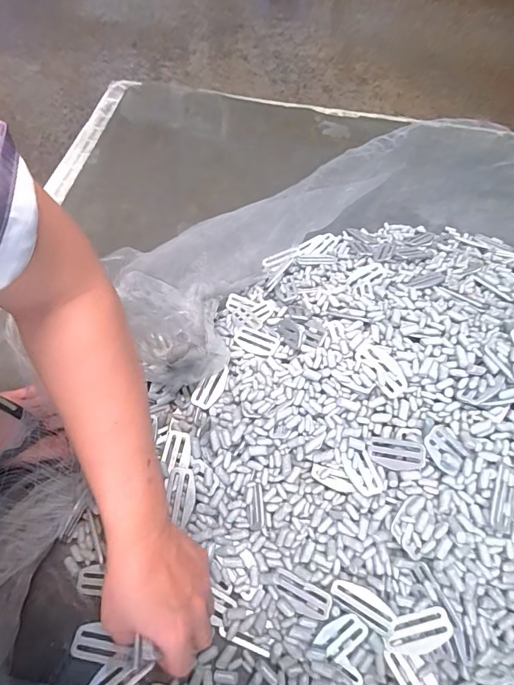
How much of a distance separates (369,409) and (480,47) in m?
1.546

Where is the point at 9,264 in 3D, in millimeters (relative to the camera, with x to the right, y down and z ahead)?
(-124, -39, 200)

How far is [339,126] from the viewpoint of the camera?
816mm

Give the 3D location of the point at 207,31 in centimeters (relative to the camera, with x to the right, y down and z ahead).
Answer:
(-16.5, -104.5, 134.4)

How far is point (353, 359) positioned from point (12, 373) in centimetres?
41.3

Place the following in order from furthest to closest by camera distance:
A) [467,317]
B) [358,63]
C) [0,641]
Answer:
[358,63], [467,317], [0,641]

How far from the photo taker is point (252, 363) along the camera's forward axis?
47.4 cm

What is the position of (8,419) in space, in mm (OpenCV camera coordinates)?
(-269, 83, 432)

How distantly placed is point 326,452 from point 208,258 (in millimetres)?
305

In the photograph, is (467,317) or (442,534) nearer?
(442,534)

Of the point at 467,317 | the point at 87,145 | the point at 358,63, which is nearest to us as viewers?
the point at 467,317

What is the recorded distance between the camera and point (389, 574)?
1.206 feet

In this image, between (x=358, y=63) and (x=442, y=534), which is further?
(x=358, y=63)

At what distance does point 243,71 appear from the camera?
117.7 centimetres

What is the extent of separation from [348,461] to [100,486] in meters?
0.237

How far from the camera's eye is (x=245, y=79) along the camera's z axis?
3.864ft

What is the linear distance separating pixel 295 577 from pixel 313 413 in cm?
15.7

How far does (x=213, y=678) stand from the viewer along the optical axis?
357 mm

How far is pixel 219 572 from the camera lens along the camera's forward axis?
393 millimetres

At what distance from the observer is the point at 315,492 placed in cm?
40.2

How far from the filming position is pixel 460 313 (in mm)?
446

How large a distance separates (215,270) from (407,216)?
356mm
